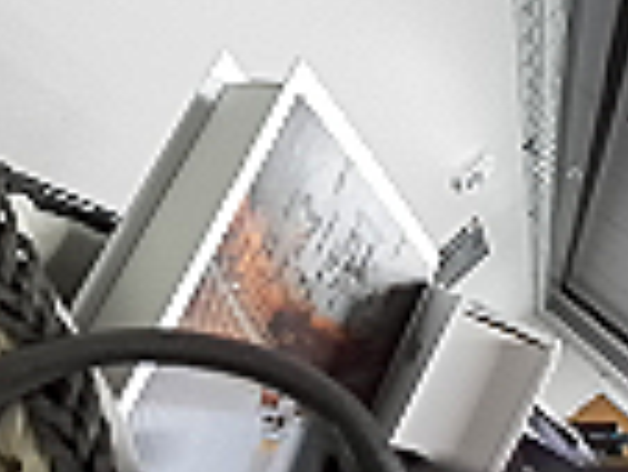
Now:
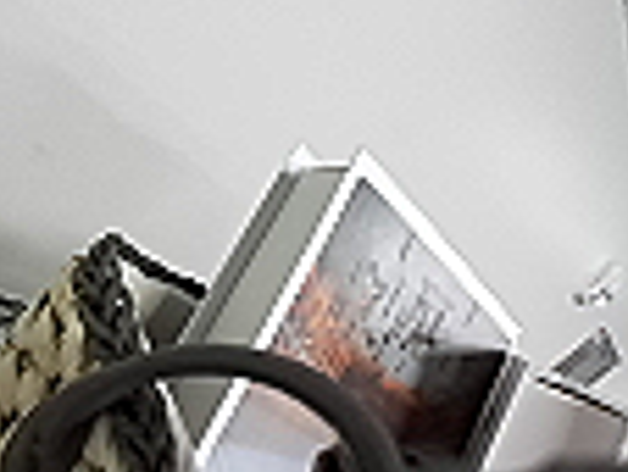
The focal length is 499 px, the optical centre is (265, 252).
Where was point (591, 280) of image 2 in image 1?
[468, 166]
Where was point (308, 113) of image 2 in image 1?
out of view
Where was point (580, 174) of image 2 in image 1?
[461, 51]
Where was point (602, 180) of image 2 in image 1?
[479, 61]
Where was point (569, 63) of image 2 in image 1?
out of view
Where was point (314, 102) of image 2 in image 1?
out of view
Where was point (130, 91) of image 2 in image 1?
out of view
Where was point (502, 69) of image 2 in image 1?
out of view
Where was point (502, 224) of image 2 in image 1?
[392, 96]
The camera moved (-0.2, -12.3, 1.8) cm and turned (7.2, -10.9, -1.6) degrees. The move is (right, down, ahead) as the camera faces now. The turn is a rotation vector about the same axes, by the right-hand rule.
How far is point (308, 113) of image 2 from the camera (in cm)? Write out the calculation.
Same point in image 1: out of view, so can't triangulate
Depth by eye: about 57.8 cm
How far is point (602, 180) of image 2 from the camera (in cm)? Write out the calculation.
Same point in image 1: (479, 61)
Lens distortion: small
Corrected for the turn = (479, 61) rotated by (-7.2, 10.9, 1.6) degrees = (596, 121)
Disparity in y = 121 - 180 = -59 px
Pixels from centre = 121 - 252 = -131 px
Depth = (focal length * move down - pixels from centre * move ahead) / disparity = (499 * (-12.3) - (-131) * 1.8) / (-59) = (-6137.7 - (-235.8)) / (-59) = -5901.9 / (-59) = 100.0 cm
